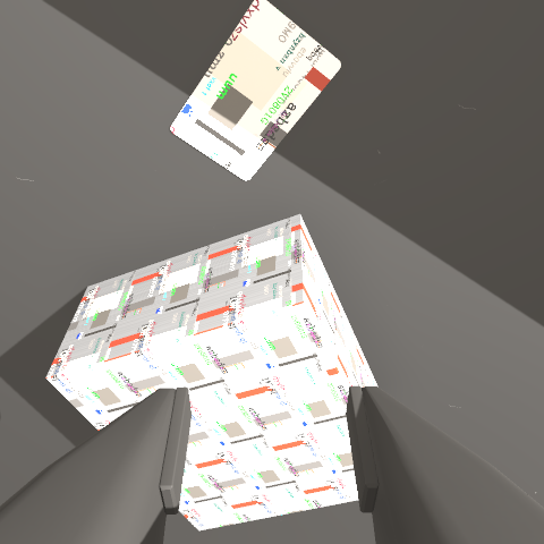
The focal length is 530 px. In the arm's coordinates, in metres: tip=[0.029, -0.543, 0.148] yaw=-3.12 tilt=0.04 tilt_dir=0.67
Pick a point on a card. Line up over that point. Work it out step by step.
Card: pixel (255, 91)
Spot straight below the gripper: (279, 70)
Gap right in the picture ≈ -0.013 m
Gap up in the picture ≈ -0.011 m
Picture right, in the arm's axes = (cos(yaw), sin(yaw)) = (cos(-3.12), sin(-3.12)) = (-1.000, -0.022)
Picture up, in the arm's axes = (-sin(yaw), cos(yaw)) = (0.022, -1.000)
Move = gap right × picture right + gap up × picture up = -0.013 × (-1.000, -0.022) + (-0.011) × (0.022, -1.000) = (0.013, 0.011) m
New position = tip + move = (0.029, -0.543) + (0.013, 0.011) = (0.042, -0.532) m
Length of the move = √(0.013² + 0.011²) = 0.017 m
Lined up to begin with (within 0.02 m)? 0.017 < 0.02, so yes
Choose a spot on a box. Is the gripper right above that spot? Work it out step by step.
Box: pixel (236, 366)
Spot straight below the gripper: (279, 70)
Gap right in the picture ≈ -0.022 m
Gap up in the picture ≈ -0.135 m
Picture right, in the arm's axes = (cos(yaw), sin(yaw)) = (cos(-3.12), sin(-3.12)) = (-1.000, -0.022)
Picture up, in the arm's axes = (-sin(yaw), cos(yaw)) = (0.022, -1.000)
Move = gap right × picture right + gap up × picture up = -0.022 × (-1.000, -0.022) + (-0.135) × (0.022, -1.000) = (0.019, 0.135) m
New position = tip + move = (0.029, -0.543) + (0.019, 0.135) = (0.048, -0.408) m
Length of the move = √(0.019² + 0.135²) = 0.136 m
Lined up (within 0.02 m)? 0.136 ≥ 0.02, so no
